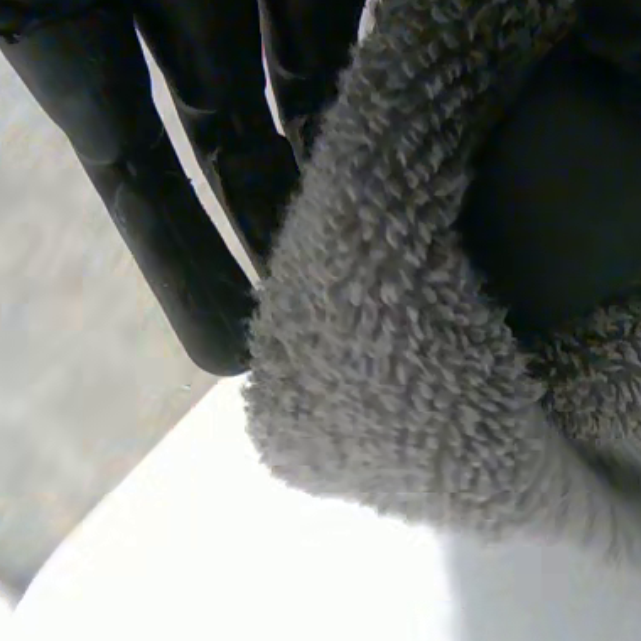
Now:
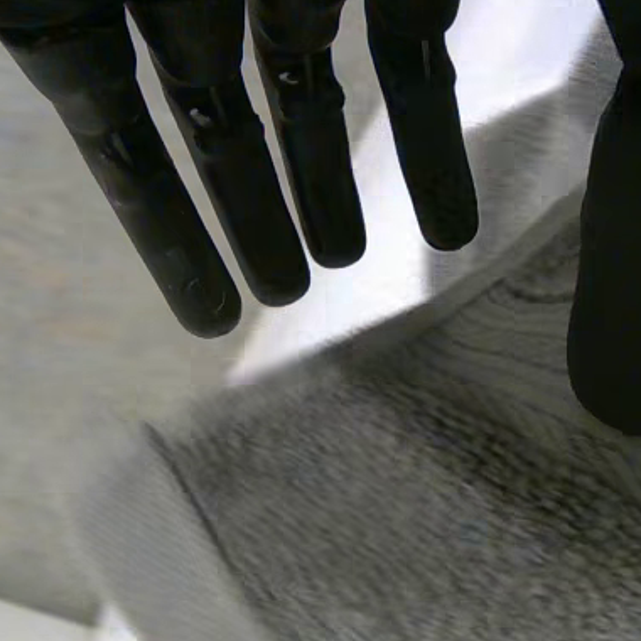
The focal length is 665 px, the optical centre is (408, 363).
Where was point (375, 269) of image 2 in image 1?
hidden
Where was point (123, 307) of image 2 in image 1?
[130, 296]
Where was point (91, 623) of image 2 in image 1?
[14, 594]
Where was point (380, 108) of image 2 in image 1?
hidden
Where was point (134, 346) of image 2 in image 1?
[130, 336]
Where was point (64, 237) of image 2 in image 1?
[91, 214]
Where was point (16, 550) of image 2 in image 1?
out of view
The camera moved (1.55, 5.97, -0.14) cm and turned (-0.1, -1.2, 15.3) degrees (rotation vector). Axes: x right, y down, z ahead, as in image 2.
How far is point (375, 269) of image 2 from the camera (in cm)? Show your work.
Match in image 1: hidden, so can't triangulate
Estimated depth ≈ 45.5 cm
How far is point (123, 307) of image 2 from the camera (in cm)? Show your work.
Match in image 1: (130, 296)
Lens distortion: small
Without the rotation = (130, 296) rotated by (0.1, 1.2, -15.3) degrees = (138, 369)
Shift in y = 369 - 307 = 62 px
Pixels from centre = 369 - 363 = 6 px
Depth = (focal length * move down - pixels from centre * move ahead) / shift = (665 * 5.97 - 6 * (-0.14)) / 62 = (3970.05 - (-0.84)) / 62 = 3970.89 / 62 = 64.0 cm
